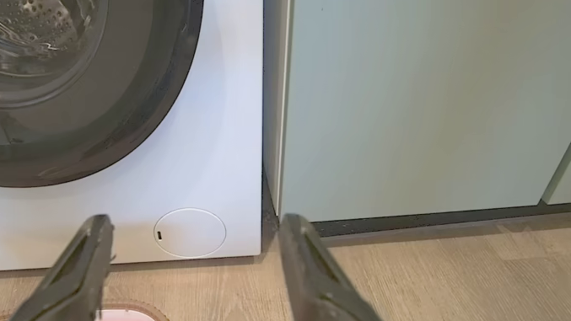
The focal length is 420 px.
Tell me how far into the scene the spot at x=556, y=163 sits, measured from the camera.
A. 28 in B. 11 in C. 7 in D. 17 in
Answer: A
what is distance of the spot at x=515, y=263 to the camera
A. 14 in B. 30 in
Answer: B
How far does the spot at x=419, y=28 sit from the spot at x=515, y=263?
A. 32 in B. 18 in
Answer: B
